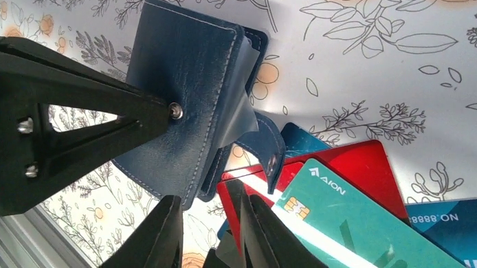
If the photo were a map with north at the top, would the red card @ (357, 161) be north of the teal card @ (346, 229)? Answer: Yes
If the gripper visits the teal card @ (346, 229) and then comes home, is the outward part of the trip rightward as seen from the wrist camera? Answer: Yes
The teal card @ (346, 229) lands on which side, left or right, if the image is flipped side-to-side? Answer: Left
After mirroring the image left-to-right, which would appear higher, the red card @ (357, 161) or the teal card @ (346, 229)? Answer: The red card
